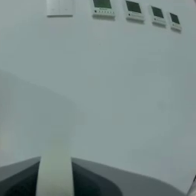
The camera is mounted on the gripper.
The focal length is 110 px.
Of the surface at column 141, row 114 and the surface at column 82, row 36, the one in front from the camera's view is the surface at column 82, row 36.
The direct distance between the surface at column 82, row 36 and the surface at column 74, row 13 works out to 89 mm.
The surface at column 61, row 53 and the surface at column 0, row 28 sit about 228 mm from each other.
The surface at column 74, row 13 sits 335 mm from the camera.
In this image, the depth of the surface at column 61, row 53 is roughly 329 mm.
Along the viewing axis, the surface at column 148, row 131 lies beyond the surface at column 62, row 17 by 150 mm.
